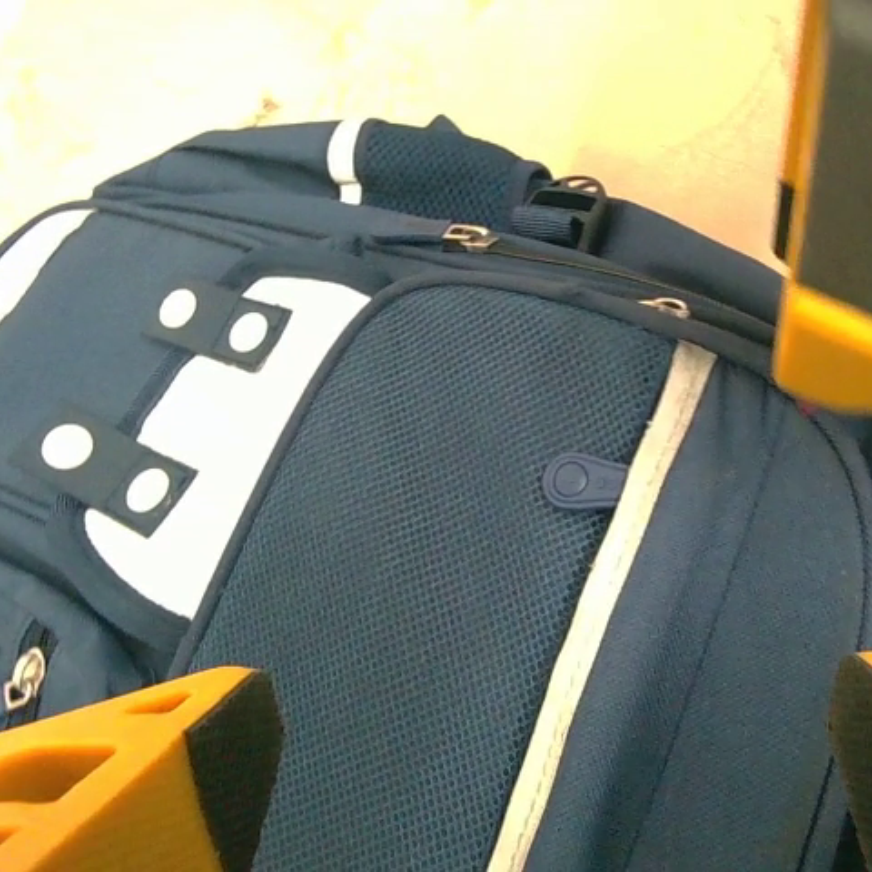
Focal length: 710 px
(1) Hand placement for shoving the pocket located at (46, 658) toward the gripper: right or left side of it, from the camera's view?
(A) right (B) left
Solution: B
(2) From the camera's perspective, if the gripper moves sideways to knock the pocket located at (46, 658) aside, is the gripper side closest to the pocket located at (46, 658) its left or right?
(A) left (B) right
Solution: A
(3) Hit the black buckle located at (578, 195) from its left side, as seen in the image: would it move toward the picture's middle?
(A) yes (B) no
Solution: B
(4) Suppose the black buckle located at (578, 195) gets nudged to the right in the picture; would it end up more centred?
(A) yes (B) no
Solution: B
